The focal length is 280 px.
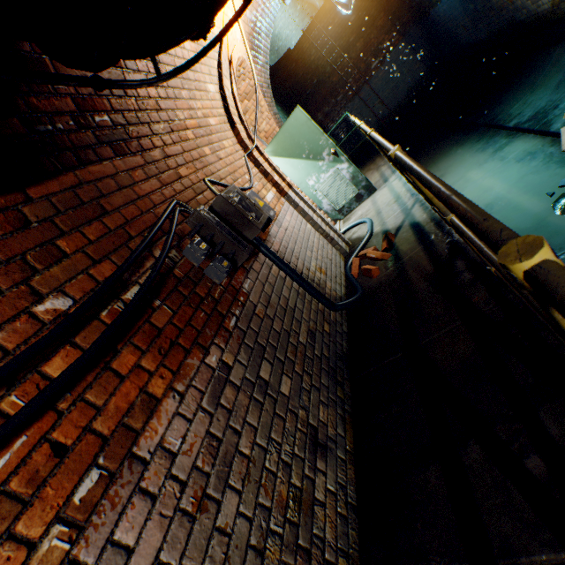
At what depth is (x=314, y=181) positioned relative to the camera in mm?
5695

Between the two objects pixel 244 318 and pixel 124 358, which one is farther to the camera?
pixel 244 318

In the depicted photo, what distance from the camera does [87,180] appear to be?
1.60 metres

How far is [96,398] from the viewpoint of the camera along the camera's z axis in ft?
3.70

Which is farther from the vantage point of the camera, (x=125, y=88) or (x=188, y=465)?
(x=125, y=88)

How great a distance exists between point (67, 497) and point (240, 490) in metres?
0.70

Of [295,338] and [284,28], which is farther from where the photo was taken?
[284,28]

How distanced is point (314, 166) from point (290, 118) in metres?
0.94

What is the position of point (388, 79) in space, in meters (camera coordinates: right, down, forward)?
(3.77, -7.22, 10.02)

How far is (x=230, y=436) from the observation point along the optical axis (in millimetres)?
1441

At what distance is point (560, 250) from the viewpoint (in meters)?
2.89

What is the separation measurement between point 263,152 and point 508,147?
13.7 feet

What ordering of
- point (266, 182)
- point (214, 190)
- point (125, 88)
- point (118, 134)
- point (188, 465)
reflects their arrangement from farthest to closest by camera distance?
point (266, 182) → point (214, 190) → point (118, 134) → point (125, 88) → point (188, 465)

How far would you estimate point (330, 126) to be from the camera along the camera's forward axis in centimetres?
1107

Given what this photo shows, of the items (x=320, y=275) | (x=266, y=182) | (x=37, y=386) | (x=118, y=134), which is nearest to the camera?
(x=37, y=386)

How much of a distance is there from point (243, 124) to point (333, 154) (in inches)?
75.3

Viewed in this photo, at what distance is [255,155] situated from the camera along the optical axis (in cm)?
399

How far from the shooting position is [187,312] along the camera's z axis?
5.59ft

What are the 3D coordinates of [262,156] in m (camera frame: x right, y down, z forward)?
(-0.29, -1.85, 4.16)

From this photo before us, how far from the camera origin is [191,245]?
193cm

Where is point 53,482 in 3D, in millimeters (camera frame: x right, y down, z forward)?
(-742, 648, 915)

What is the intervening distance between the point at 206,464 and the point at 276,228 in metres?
2.60

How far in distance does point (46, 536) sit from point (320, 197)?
5.82 m
